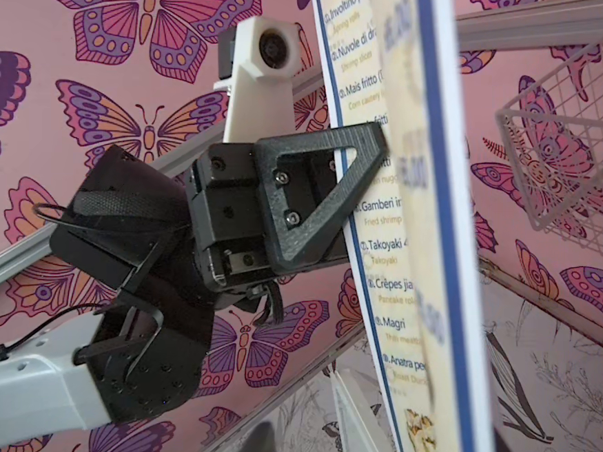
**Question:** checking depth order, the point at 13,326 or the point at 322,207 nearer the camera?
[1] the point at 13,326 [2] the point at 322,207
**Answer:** 2

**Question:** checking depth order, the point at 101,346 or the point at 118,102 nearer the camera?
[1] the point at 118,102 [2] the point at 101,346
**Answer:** 2

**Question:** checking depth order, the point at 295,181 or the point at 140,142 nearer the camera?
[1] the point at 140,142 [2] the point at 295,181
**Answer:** 2

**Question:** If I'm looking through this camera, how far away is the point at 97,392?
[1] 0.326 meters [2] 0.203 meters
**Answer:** 1

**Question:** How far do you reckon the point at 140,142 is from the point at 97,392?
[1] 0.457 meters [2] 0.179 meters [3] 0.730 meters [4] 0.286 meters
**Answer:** 1

